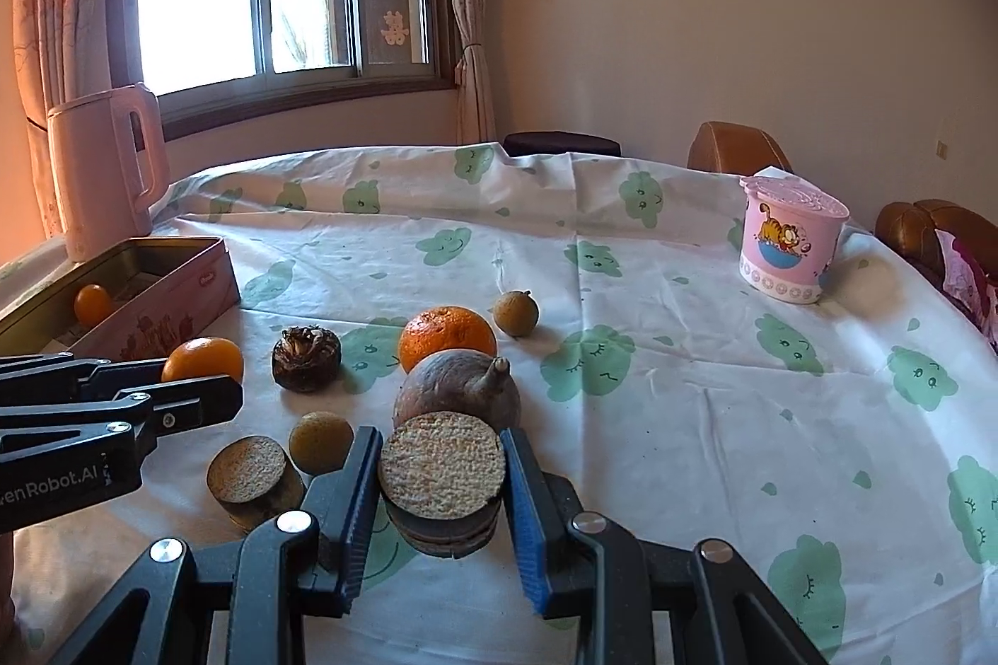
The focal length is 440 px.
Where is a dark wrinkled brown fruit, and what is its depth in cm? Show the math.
Location: (308, 354)
Opposite edges: (306, 327), (306, 392)
Size in pixels = 392 - 327 = 65 px
True size: about 3.3 cm
Distance from the camera = focal length * true size / size in pixels = 440 * 3.3 / 65 = 22.3 cm
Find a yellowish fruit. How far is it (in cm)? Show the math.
Location: (516, 313)
Opposite edges: (515, 291), (515, 337)
Size in pixels = 337 - 291 = 46 px
True size: about 2.6 cm
Distance from the camera = focal length * true size / size in pixels = 440 * 2.6 / 46 = 24.9 cm
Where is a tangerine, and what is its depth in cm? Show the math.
Location: (438, 328)
Opposite edges: (398, 344), (490, 326)
Size in pixels = sqrt((490 - 398)^2 + (344 - 326)^2) = 94 px
True size: about 4.4 cm
Distance from the camera = focal length * true size / size in pixels = 440 * 4.4 / 94 = 20.6 cm
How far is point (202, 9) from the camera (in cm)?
103.2
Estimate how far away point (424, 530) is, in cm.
9.7
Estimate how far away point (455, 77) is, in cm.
212.9
